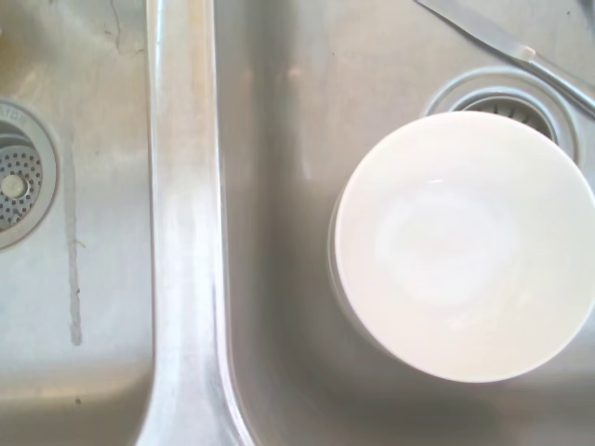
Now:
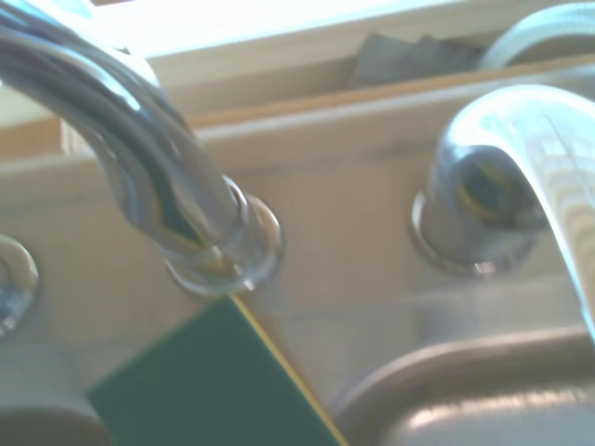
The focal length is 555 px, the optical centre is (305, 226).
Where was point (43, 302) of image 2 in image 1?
out of view
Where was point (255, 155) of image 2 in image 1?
out of view
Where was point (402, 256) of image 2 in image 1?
out of view
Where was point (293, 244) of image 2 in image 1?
out of view
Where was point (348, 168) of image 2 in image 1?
out of view
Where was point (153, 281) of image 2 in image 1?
out of view
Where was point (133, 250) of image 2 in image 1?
out of view
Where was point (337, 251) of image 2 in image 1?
out of view
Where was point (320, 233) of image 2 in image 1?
out of view
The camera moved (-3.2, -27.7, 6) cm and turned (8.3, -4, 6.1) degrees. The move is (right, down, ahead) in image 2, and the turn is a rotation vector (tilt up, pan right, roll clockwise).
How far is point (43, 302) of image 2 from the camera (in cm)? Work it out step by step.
Same point in image 1: out of view, so can't triangulate
Depth ≈ 42.8 cm
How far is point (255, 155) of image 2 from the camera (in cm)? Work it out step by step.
Same point in image 1: out of view, so can't triangulate
Depth ≈ 43.2 cm
